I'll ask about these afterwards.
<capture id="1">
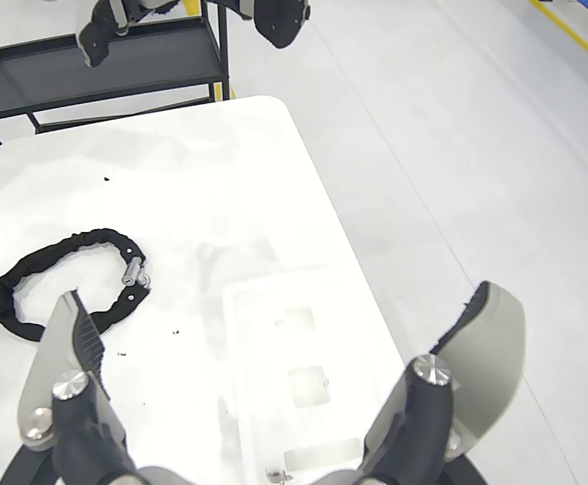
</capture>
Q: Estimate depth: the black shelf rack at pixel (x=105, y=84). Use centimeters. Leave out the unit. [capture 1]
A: 97.8
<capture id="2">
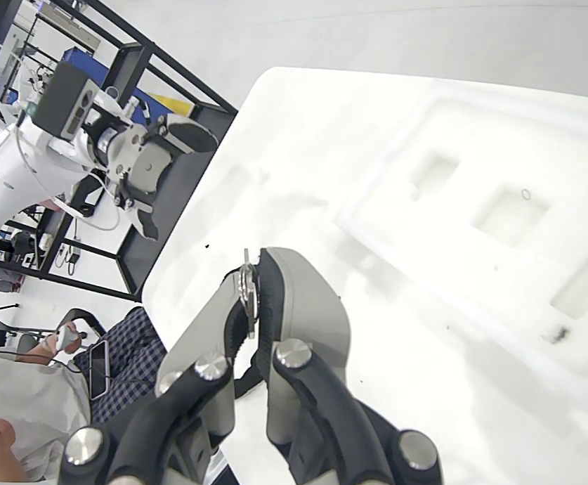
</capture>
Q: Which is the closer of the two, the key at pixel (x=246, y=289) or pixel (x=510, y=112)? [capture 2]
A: key at pixel (x=246, y=289)
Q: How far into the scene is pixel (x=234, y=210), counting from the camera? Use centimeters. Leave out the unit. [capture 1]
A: 58.7
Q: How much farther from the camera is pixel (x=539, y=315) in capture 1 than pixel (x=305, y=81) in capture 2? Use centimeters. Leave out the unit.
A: 59.9
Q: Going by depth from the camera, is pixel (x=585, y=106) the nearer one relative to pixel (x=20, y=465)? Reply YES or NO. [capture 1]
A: NO
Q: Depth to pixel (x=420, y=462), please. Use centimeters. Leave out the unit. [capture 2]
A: 6.7
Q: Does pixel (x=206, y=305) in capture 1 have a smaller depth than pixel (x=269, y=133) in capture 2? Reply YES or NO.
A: YES
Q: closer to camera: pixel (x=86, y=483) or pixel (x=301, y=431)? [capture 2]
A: pixel (x=86, y=483)
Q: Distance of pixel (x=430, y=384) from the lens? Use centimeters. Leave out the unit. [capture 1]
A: 7.7
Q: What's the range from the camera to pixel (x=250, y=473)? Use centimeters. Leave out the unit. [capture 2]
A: 42.4
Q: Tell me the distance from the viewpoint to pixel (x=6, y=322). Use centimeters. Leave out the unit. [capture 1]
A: 42.0
